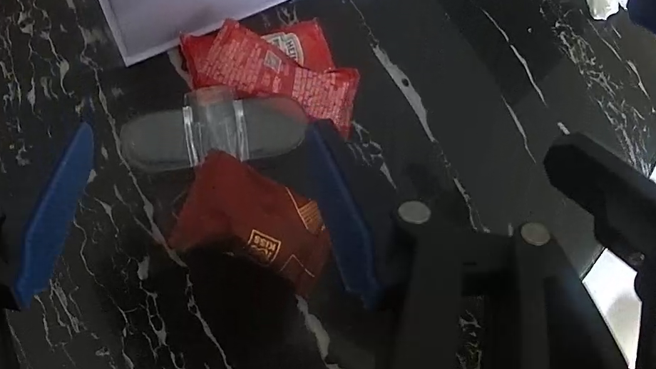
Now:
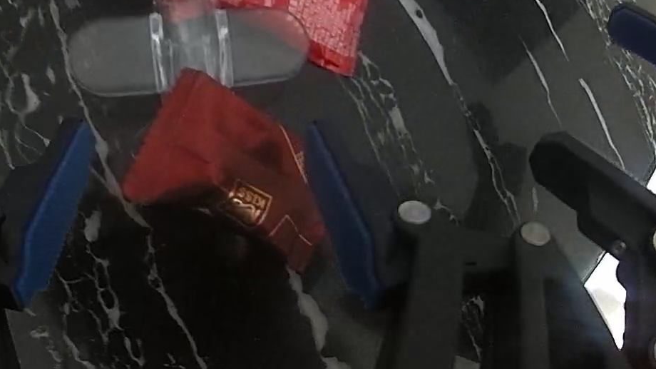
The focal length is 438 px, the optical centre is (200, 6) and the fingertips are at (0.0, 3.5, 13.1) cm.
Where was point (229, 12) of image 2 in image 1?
[244, 101]
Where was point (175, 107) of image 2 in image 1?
[205, 178]
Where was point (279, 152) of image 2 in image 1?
[286, 208]
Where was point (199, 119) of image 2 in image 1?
[223, 186]
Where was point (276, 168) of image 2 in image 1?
[283, 219]
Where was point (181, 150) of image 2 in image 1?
[210, 209]
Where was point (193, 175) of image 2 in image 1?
[220, 227]
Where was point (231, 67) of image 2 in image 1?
[247, 144]
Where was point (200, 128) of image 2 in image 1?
[224, 193]
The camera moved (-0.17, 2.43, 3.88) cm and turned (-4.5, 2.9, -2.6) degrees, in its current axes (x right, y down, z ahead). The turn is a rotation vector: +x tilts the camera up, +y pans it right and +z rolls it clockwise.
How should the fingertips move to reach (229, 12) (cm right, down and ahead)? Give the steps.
In image 1: (244, 101)
Lens distortion: small
Without the rotation = (244, 101) rotated by (4.5, -2.9, 2.6) degrees = (218, 67)
Disparity in y = 67 - 12 = 55 px
Pixels from centre = 67 - 6 = 61 px
Depth = (focal length * move down - pixels from centre * move ahead) / disparity = (438 * 2.43 - 61 * 3.88) / 55 = (1064.34 - 236.68) / 55 = 827.66 / 55 = 15.0 cm
Right of the camera = (x - centre x) * depth / focal length = (229 - 200) * 15.0 / 438 = 1.0 cm
Down from the camera = (y - centre y) * depth / focal length = (12 - 6) * 15.0 / 438 = 0.2 cm
Offset = (right, down, depth) - fingertips = (1.0, 0.2, 15.0) - (0.0, 3.5, 13.1) = (1.0, -3.3, 1.9) cm
Between the fingers? no
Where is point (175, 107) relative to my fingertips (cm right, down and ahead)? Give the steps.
In image 1: (205, 178)
Lens distortion: too large to triangulate
Depth by eye ~ 12.3 cm
Right of the camera = (x - centre x) * depth / focal length = (175 - 200) * 12.3 / 438 = -0.7 cm
Down from the camera = (y - centre y) * depth / focal length = (107 - 6) * 12.3 / 438 = 2.8 cm
Offset = (right, down, depth) - fingertips = (-0.7, 2.8, 12.3) - (0.0, 3.5, 13.1) = (-0.7, -0.7, -0.8) cm
Between the fingers? yes
